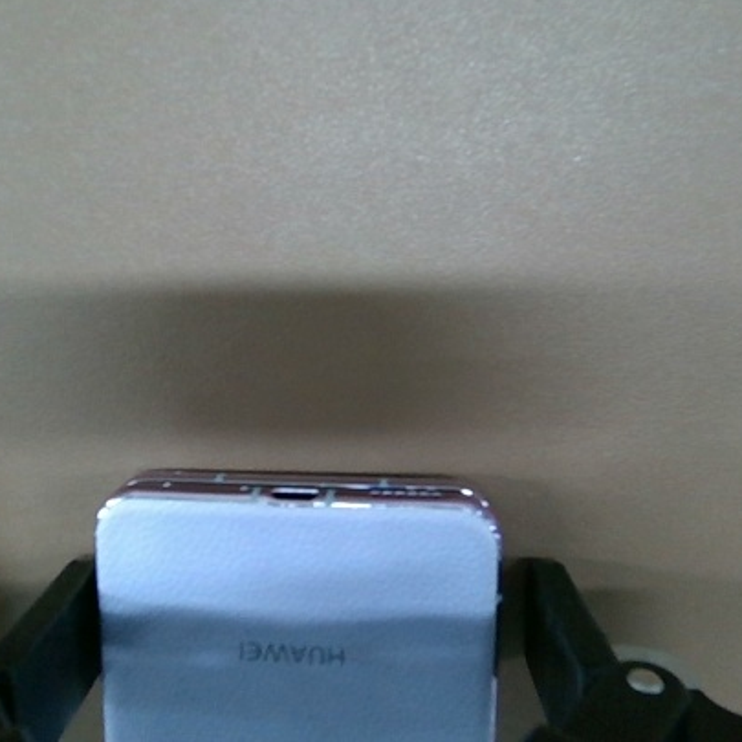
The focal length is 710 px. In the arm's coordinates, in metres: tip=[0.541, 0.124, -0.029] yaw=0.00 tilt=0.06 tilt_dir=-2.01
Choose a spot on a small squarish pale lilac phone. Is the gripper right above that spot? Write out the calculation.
Small squarish pale lilac phone: at (299, 614)
Going straight down, the gripper lands at: (318, 578)
Error right in the image: about 0.000 m
Error up in the image: about 0.014 m (measured parallel to the ground, though from here the point appears below the landing spot)
Image right, in the arm's axes = (cos(yaw), sin(yaw)) = (cos(0.00), sin(0.00)) = (1.000, 0.000)
Image up, in the arm's axes = (-sin(yaw), cos(yaw)) = (0.000, 1.000)
Move = error right * image right + error up * image up = 0.000 * (1.000, 0.000) + 0.014 * (0.000, 1.000) = (0.000, 0.014) m
Goal = tip + move = (0.541, 0.124) + (0.000, 0.014) = (0.541, 0.138) m
Distance to move = sqrt(0.000^2 + 0.014^2) = 0.014 m
Lined up (within 0.02 m)? 0.014 < 0.02, so yes
